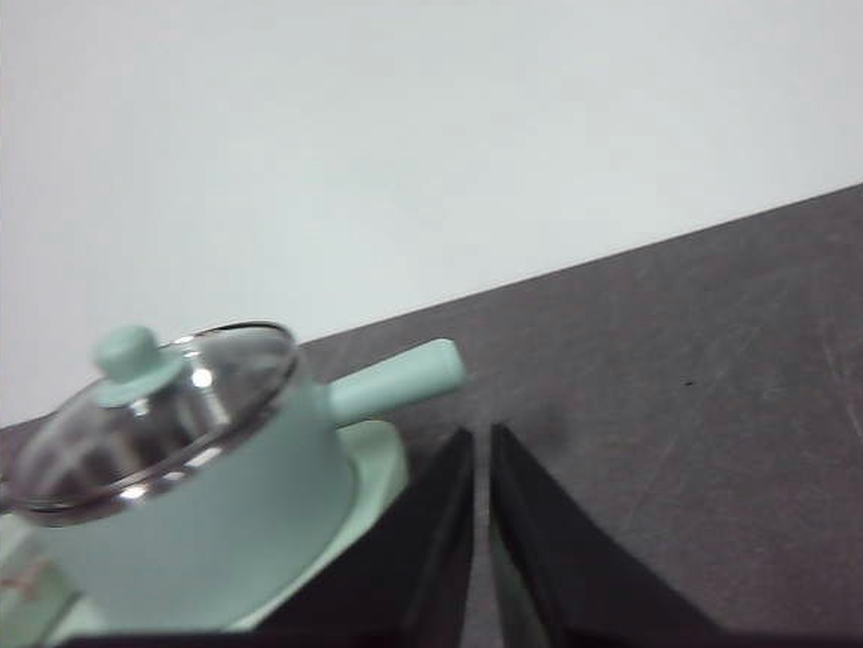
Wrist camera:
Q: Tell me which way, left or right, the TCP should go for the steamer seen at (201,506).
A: left
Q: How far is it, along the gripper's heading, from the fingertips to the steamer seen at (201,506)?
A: 14.9 cm
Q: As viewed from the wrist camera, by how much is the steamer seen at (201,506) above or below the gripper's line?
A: down by 13.3 cm
